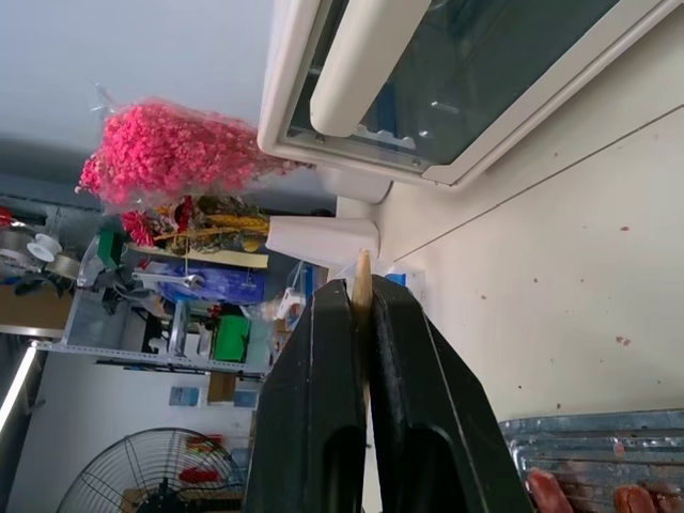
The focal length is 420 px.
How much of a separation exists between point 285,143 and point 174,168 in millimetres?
154

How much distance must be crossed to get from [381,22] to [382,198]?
16.13 inches

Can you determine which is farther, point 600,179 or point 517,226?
point 517,226

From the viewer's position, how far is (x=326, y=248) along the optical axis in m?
0.557

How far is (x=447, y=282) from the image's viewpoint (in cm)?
40.4

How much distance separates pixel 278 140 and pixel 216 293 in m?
0.967

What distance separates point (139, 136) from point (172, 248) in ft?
0.531

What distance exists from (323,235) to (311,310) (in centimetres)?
48.1

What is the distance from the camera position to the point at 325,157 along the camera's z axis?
0.323m

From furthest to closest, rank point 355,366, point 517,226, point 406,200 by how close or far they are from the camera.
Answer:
point 406,200 > point 517,226 > point 355,366

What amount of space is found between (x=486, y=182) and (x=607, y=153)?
118mm

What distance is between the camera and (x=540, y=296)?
0.283 meters

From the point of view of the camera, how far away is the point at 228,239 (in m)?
0.536

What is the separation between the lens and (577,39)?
0.673 ft

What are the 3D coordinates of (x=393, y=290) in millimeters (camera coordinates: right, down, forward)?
(12, 7, 84)

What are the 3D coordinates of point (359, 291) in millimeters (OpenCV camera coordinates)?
(5, 7, 83)

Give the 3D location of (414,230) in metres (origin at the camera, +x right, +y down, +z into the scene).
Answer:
(0.091, -0.031, 0.484)

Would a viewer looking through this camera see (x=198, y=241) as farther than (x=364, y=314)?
Yes

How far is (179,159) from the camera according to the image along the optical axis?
1.343ft

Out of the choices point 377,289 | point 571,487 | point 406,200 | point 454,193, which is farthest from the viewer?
point 406,200

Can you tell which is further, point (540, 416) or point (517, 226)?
point (517, 226)

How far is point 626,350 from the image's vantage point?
0.707 ft

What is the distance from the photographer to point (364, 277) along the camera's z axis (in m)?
0.085
